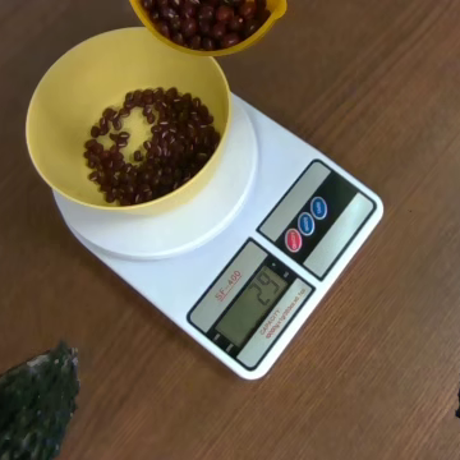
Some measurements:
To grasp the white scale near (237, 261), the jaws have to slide left.
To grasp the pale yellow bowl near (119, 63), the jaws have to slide left.
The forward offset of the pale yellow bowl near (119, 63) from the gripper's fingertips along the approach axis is 22 cm.
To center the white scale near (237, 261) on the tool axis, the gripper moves 3 cm to the left and 7 cm down.
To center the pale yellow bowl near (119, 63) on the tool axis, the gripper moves 10 cm to the left and 5 cm up.
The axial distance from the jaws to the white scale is 17 cm.
